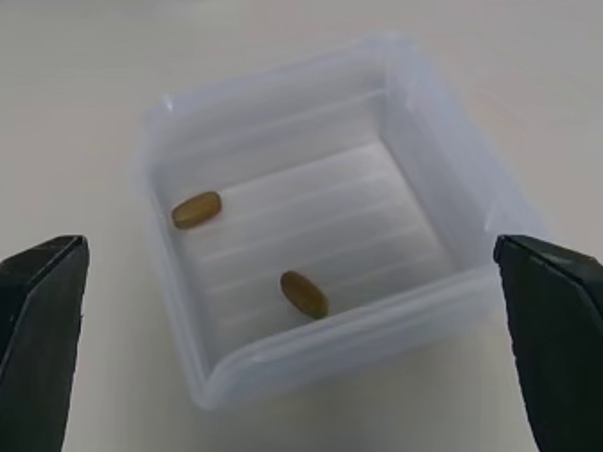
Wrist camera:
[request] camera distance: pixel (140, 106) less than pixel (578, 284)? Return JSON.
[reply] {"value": false}
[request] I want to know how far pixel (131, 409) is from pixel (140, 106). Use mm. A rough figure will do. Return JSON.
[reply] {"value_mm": 133}
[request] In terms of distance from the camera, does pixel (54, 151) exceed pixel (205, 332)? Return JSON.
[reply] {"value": true}
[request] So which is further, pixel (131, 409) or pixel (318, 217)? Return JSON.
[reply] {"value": "pixel (318, 217)"}
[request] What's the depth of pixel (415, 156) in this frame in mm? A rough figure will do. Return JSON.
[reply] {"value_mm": 264}
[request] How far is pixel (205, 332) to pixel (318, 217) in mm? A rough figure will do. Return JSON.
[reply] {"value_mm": 58}
